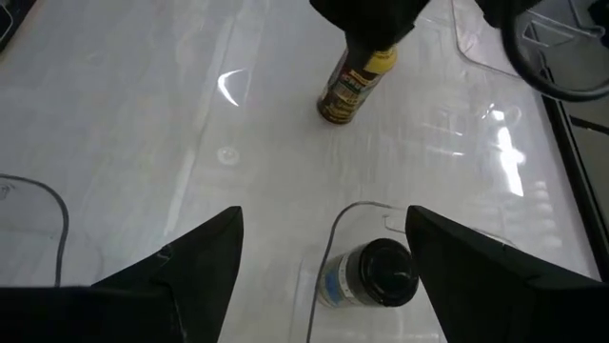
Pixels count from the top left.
Input: Depth of the point at (465,130) from the viewer (m)?
Output: 0.441
Input: quick q: the point at (285,94) under 0.2 metres from the cam? Write 1 for yes and 0 for no.
Output: 0
Input: Where along the depth axis is the point at (262,211), counting from the camera (m)?
Output: 0.314
Input: What's the distance from my viewpoint to the point at (566,225) (m)?
Output: 0.422
Input: Tell me the distance from the camera to the point at (126,190). Answer in m.
Output: 0.285
Input: So how far away from us is the point at (205,272) in this picture (m)?
Output: 0.073
Input: What's the z-distance of the point at (404,33) from the camera (m)?
Output: 0.196
